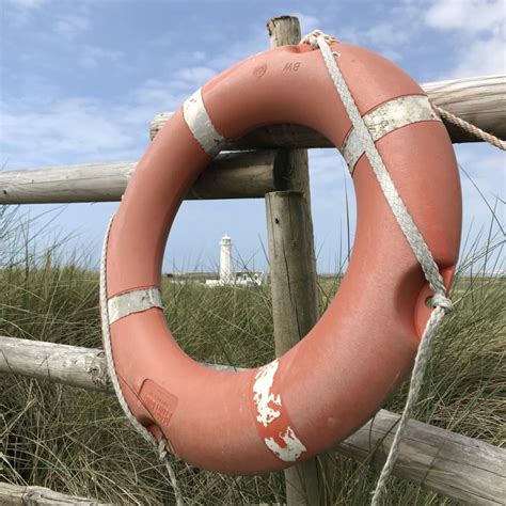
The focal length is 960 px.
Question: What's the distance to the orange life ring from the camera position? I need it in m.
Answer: 1.44m.

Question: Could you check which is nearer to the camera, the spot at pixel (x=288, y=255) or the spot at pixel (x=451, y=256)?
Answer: The spot at pixel (x=451, y=256).

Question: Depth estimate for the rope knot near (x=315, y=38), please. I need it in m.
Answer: 1.67m.

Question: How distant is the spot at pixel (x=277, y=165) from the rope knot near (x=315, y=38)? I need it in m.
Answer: 0.25m.

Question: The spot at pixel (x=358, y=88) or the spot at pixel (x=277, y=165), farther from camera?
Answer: The spot at pixel (x=277, y=165).

